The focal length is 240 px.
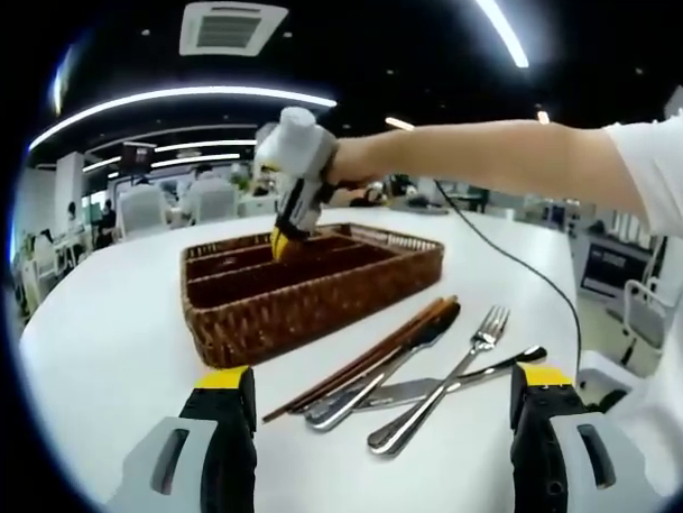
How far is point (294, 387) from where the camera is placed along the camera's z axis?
5.64 inches

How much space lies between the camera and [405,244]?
41.1cm

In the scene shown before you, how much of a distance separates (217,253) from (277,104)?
3.79 meters

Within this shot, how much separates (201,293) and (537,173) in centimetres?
36.5

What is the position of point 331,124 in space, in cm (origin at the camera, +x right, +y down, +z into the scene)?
(-22.8, -222.2, 356.8)

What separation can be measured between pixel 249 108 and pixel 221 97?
0.59 metres

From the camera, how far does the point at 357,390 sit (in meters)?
0.14

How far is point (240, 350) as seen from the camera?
0.547ft

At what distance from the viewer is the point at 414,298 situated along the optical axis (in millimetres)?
278

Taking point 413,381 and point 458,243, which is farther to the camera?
point 458,243

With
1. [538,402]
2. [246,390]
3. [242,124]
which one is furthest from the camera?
[242,124]

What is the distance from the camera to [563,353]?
0.14 meters

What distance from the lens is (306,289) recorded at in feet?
0.64

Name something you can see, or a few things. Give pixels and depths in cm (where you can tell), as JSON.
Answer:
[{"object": "white table", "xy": [111, 340]}, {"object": "knife", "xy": [380, 379], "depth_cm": 15.1}]

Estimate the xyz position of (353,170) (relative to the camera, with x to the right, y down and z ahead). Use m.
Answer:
(0.013, -0.101, 0.267)

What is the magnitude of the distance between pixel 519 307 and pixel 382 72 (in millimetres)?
3322

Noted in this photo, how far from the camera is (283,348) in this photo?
0.614ft

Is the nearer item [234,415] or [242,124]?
[234,415]
